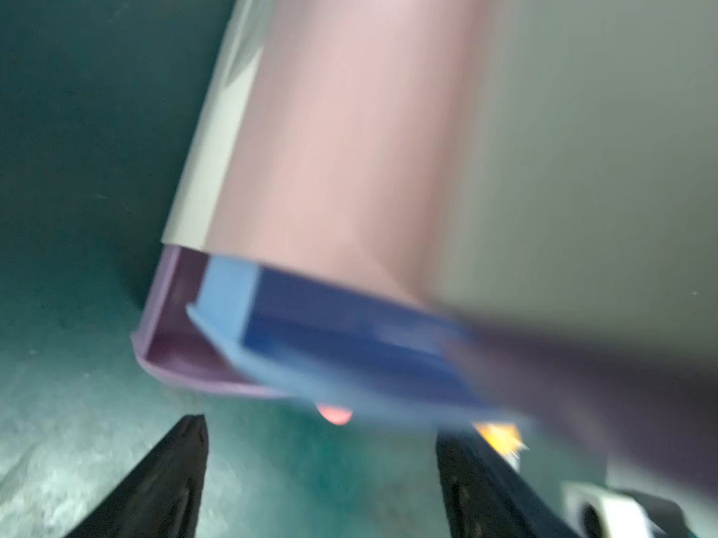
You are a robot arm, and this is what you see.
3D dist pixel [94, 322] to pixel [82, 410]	3.5 cm.
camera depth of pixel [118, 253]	14.0 cm.
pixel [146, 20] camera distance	14.2 cm.
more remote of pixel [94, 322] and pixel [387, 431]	Pixel [387, 431].
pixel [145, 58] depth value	14.3 cm.
